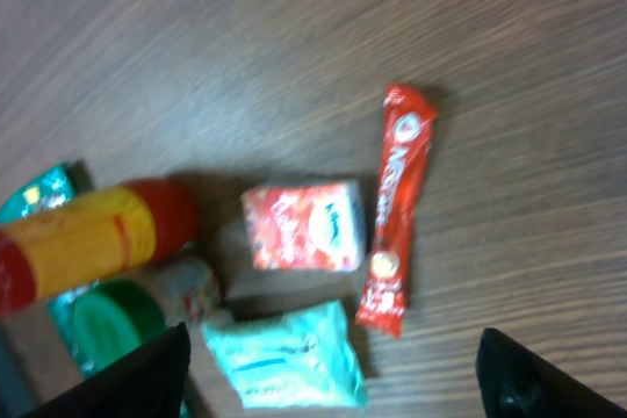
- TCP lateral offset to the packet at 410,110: 4.1 centimeters to the right
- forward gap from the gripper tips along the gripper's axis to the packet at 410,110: 13.6 centimeters
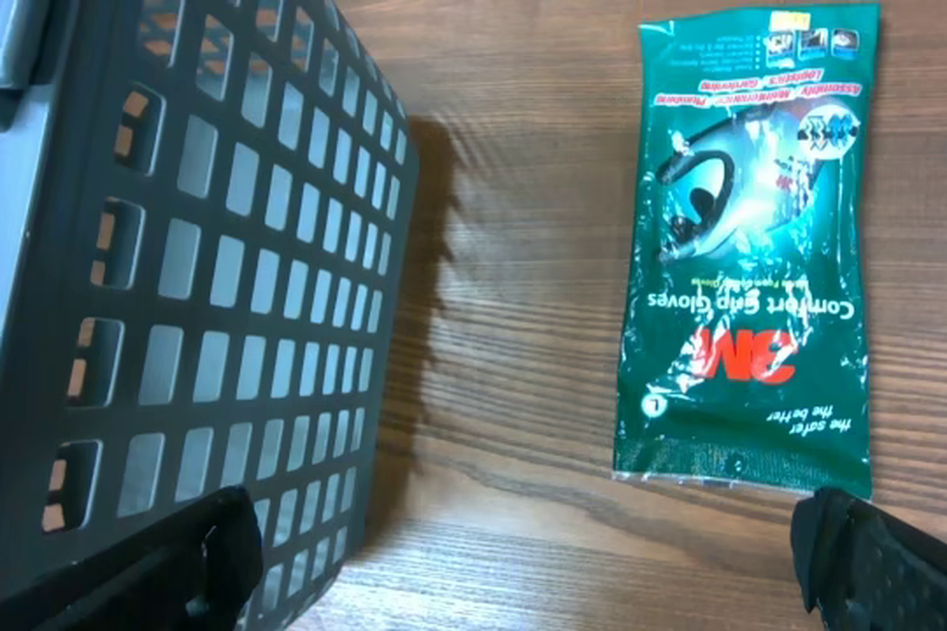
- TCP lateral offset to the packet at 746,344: 12.4 centimeters to the right
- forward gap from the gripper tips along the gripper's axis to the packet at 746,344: 22.1 centimeters
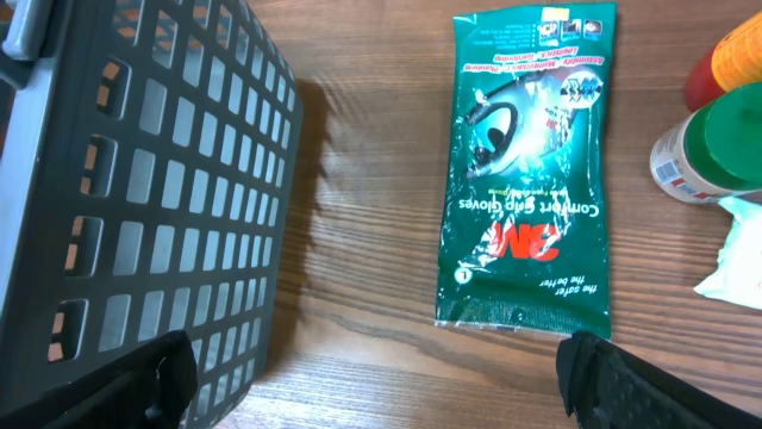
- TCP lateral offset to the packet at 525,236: 12.3 centimeters to the right
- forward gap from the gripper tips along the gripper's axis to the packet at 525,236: 21.9 centimeters
